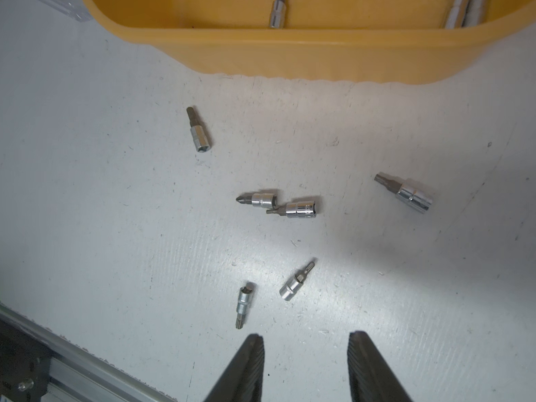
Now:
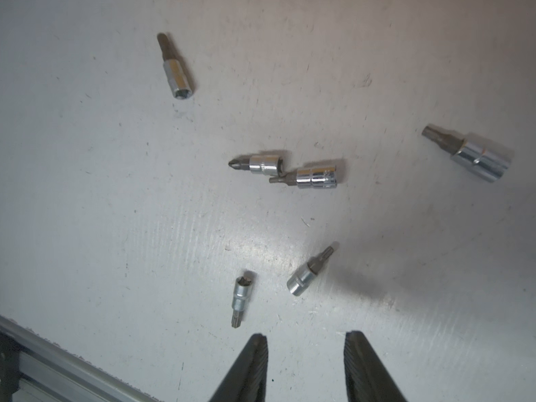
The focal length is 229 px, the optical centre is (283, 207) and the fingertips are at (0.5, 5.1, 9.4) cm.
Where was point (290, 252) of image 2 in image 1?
[282, 267]
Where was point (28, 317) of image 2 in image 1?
[61, 325]
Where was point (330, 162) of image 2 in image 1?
[310, 198]
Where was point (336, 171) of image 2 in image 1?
[315, 205]
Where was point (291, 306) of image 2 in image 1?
[283, 310]
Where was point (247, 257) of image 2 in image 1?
[249, 271]
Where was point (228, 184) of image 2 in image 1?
[235, 214]
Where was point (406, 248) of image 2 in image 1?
[369, 262]
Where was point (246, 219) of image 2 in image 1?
[248, 241]
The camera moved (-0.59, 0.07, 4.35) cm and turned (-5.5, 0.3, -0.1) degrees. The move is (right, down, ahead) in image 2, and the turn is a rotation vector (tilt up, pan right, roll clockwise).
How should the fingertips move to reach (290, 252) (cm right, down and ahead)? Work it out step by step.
Match in image 1: (282, 267)
Lens distortion: small
Corrected for the turn = (282, 267) rotated by (5.5, -0.3, 0.1) degrees = (281, 244)
Shift in x = 281 - 290 = -9 px, too small to triangulate
Depth ≈ 13.6 cm
Right of the camera ≈ 0.4 cm
Down from the camera ≈ 2.5 cm
From the fingertips = (right, down, depth) - fingertips = (0.4, 2.5, 13.6) - (0.5, 5.1, 9.4) = (-0.1, -2.6, 4.2) cm
Between the fingers? no
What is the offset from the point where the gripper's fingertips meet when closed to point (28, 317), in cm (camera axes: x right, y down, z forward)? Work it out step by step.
Match in image 1: (61, 325)
Lens distortion: small
Corrected for the turn = (61, 325) rotated by (5.5, -0.3, 0.1) degrees = (68, 299)
Shift in x = 68 - 28 = 40 px
Pixels from centre = 68 - 283 = -215 px
Depth = (focal length · move right - pixels from centre · move ahead) / shift = (229 · (-0.59) - (-215) · 4.35) / 40 = (-135.11 - (-935.25)) / 40 = 800.14 / 40 = 20.0 cm
Right of the camera ≈ -22.5 cm
Down from the camera ≈ 9.0 cm
From the fingertips = (right, down, depth) - fingertips = (-22.5, 9.0, 20.0) - (0.5, 5.1, 9.4) = (-23.0, 3.9, 10.6) cm
Between the fingers? no
